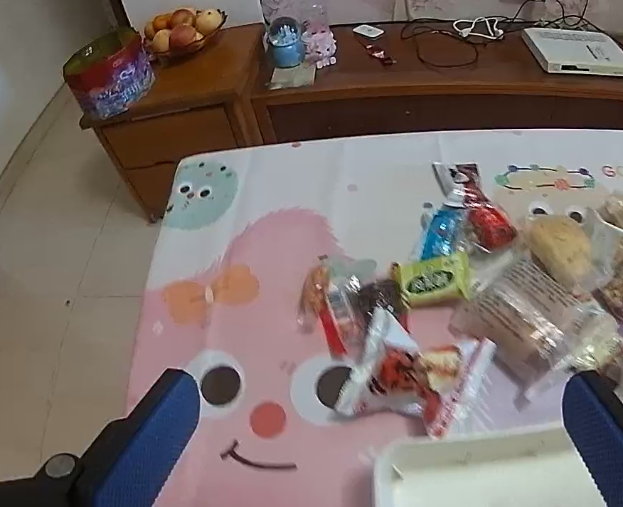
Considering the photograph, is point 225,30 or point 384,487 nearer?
point 384,487

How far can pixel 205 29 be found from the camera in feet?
3.637

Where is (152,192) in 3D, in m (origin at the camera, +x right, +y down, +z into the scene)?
(-0.518, -0.192, 1.342)

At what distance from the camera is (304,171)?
532 mm

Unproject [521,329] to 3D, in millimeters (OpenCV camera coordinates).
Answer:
(170, 63, 324)

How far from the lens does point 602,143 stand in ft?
1.570

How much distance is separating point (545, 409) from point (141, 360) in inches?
15.37

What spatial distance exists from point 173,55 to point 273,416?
1.105 m

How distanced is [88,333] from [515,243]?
128.8cm

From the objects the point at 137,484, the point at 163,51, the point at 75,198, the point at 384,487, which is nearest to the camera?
the point at 137,484

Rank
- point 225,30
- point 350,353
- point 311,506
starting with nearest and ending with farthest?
point 311,506 → point 350,353 → point 225,30

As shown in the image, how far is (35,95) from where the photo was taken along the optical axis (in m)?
1.971

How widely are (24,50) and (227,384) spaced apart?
240.3cm

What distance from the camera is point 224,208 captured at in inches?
20.43

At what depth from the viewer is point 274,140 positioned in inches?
51.15

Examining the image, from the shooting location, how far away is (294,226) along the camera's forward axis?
0.484 metres

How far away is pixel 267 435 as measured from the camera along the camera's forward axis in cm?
35.8

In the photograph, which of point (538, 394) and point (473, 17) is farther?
point (473, 17)

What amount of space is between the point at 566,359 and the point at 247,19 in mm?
1322

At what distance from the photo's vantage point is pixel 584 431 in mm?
86

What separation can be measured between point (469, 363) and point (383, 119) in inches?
39.65

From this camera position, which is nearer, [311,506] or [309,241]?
[311,506]

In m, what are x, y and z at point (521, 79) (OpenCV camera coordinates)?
(0.574, -0.492, 1.051)
